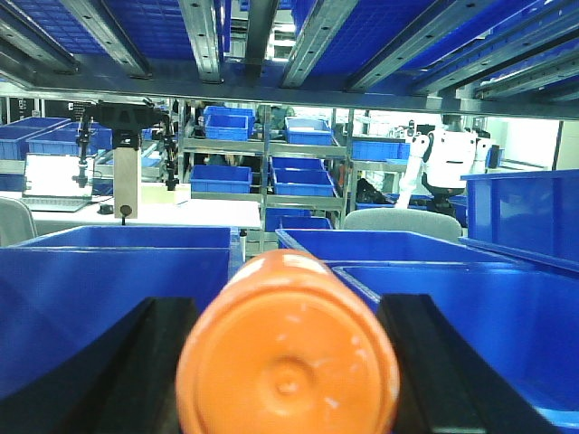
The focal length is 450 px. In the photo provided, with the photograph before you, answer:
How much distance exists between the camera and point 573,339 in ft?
1.902

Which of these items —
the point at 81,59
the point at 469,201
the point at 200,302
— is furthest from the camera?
the point at 469,201

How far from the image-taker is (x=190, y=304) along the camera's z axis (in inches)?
4.77

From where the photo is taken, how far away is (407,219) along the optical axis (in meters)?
1.918

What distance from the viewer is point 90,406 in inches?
3.09

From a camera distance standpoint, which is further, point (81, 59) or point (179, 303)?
point (81, 59)

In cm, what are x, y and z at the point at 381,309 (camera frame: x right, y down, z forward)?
(2.6, 2.9, 11.5)

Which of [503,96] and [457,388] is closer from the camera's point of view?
[457,388]

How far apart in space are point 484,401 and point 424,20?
574 mm

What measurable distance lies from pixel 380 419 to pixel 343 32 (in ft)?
2.320

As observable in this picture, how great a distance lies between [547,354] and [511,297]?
87 mm

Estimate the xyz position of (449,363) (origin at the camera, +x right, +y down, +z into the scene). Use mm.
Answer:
(34, 34, 91)

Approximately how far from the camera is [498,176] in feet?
3.655

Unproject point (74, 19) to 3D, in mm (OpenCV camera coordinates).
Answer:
(-348, -300, 753)

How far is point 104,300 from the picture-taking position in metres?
0.605

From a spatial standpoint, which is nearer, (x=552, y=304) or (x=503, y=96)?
(x=552, y=304)

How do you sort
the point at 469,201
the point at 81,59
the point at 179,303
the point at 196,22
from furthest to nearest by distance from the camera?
the point at 469,201 → the point at 81,59 → the point at 196,22 → the point at 179,303

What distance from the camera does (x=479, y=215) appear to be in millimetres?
1199

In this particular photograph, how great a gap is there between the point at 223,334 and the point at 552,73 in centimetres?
89.7

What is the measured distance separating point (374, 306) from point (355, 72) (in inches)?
20.44

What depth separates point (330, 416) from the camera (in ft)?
0.298

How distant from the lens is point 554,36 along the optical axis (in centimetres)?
58.4
